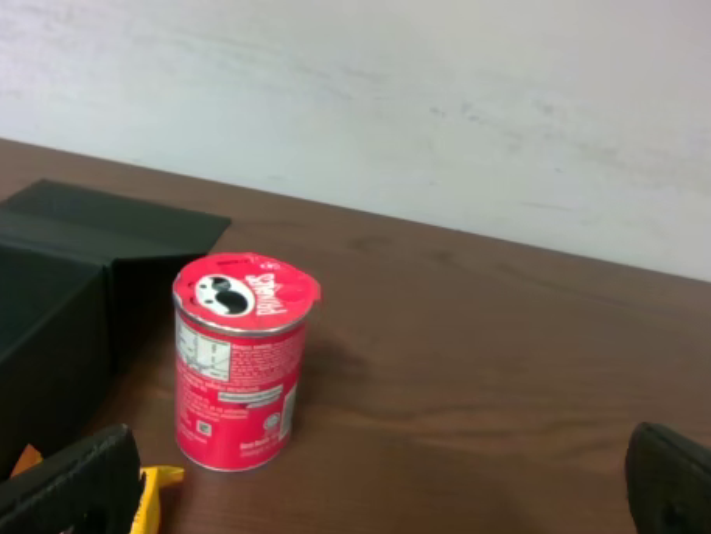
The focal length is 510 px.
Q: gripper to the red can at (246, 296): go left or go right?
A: Looks like left.
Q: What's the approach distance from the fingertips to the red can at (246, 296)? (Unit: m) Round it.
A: 0.15 m in the pointing direction.
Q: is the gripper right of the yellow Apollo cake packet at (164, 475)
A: yes
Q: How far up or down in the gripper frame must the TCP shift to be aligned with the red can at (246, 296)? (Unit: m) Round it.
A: Move the gripper 0.04 m down.
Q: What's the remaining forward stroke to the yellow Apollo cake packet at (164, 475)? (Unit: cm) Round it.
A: That'd be 11 cm.
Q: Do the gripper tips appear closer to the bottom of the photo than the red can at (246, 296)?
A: Yes.
